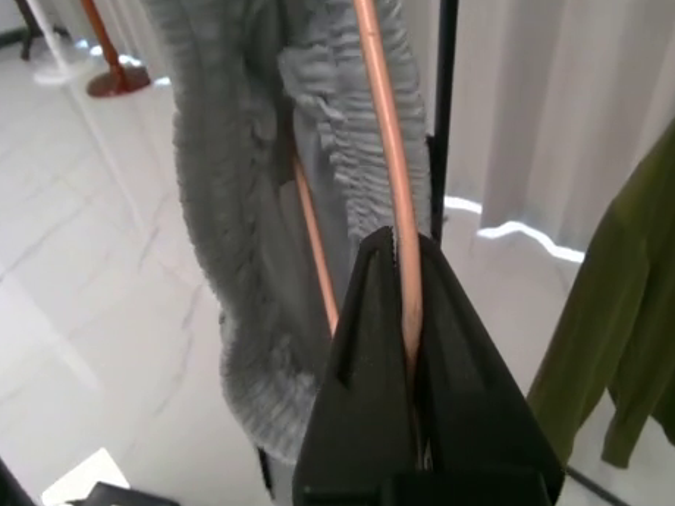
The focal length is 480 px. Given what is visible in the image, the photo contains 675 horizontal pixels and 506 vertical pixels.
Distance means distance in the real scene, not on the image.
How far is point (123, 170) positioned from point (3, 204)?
0.482m

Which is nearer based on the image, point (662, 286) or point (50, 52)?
point (662, 286)

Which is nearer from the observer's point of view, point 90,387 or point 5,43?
point 90,387

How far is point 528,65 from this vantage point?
122.0 centimetres

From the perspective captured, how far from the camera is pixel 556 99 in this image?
1.228 metres

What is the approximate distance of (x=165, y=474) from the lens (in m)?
1.100

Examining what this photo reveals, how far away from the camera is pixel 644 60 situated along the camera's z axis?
40.27 inches

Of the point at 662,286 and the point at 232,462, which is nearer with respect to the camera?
the point at 662,286

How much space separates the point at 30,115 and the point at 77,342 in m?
1.719

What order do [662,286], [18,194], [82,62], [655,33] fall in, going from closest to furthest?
[662,286]
[655,33]
[18,194]
[82,62]

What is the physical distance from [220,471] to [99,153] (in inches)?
64.59

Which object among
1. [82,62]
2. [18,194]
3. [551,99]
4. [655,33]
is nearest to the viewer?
[655,33]

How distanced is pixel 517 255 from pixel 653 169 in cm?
117.3

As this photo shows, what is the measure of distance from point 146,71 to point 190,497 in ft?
8.177

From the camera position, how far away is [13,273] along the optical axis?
1644mm

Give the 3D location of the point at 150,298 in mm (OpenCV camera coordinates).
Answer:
(-579, 141, 1496)

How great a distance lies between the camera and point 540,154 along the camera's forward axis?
4.474ft

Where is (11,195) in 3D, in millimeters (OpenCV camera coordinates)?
(-1347, -237, 1994)

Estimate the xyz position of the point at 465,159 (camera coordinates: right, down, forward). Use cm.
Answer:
(42.9, -31.3, 156.0)

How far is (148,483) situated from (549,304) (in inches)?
44.82

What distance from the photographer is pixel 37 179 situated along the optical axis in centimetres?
206.5

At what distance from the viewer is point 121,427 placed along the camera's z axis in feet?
3.919

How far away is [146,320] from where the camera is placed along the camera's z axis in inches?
56.48
